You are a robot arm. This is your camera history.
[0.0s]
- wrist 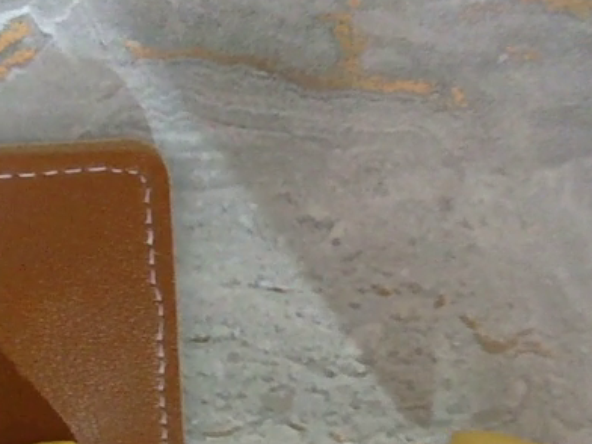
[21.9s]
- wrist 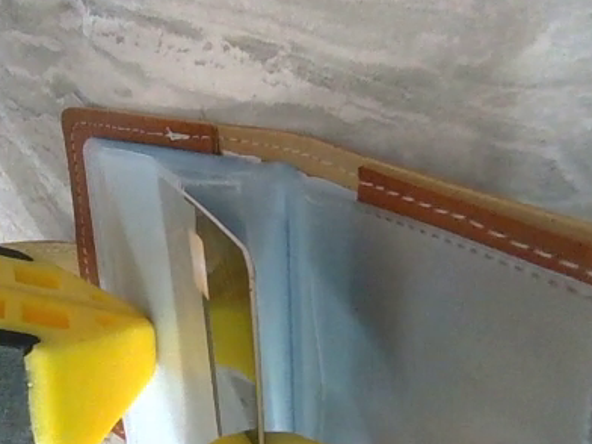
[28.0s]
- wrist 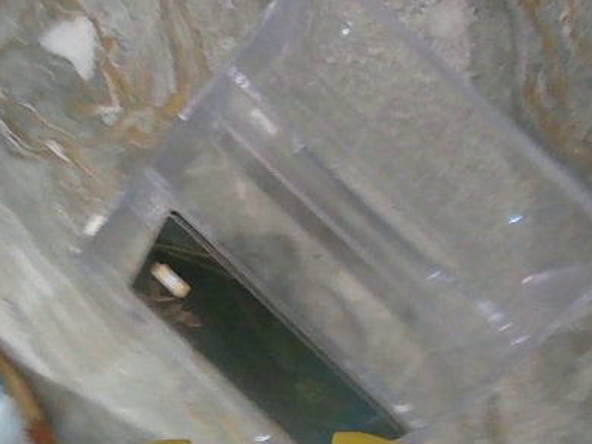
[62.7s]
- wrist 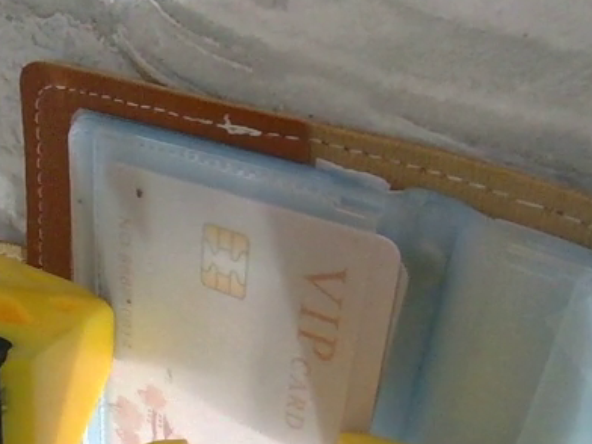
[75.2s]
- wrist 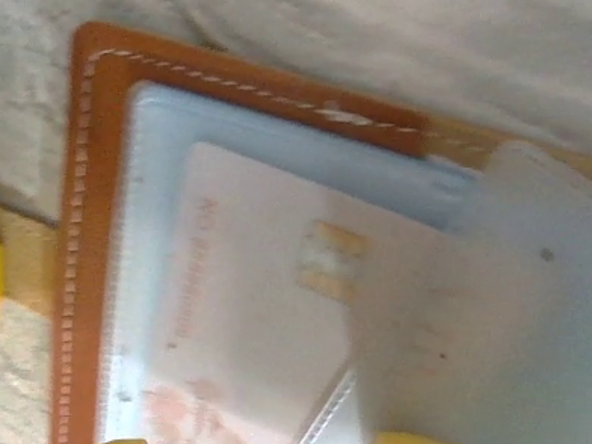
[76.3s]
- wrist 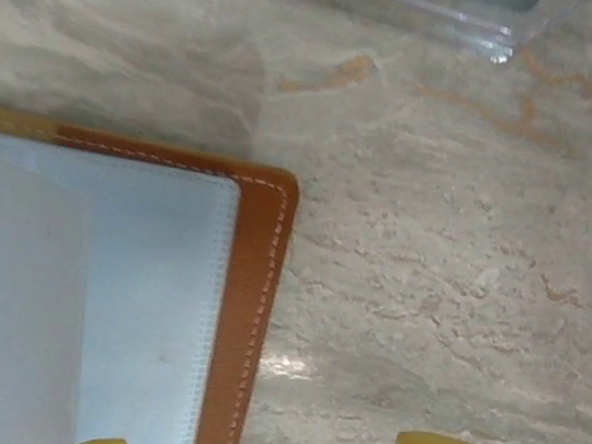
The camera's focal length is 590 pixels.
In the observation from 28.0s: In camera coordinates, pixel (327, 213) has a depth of 8 inches.
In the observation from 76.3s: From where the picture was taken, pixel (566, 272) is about 7 inches away.
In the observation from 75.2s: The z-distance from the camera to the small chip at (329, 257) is 4 inches.
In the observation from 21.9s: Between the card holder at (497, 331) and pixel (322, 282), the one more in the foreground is the card holder at (497, 331).
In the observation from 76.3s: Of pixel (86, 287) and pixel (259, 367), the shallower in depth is pixel (86, 287).
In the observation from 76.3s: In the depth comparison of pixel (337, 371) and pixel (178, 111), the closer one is pixel (178, 111).
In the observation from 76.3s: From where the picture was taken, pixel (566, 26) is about 6 inches away.
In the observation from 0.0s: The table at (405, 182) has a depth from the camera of 3 inches.
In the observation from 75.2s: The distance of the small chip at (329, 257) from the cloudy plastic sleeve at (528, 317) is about 1 inch.
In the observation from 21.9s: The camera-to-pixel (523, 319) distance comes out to 3 inches.
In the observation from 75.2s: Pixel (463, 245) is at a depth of 3 inches.
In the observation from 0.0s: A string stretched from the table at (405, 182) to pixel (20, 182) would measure 2 inches.
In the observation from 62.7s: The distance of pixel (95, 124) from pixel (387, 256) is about 2 inches.
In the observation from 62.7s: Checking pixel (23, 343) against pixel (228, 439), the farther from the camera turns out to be pixel (228, 439).
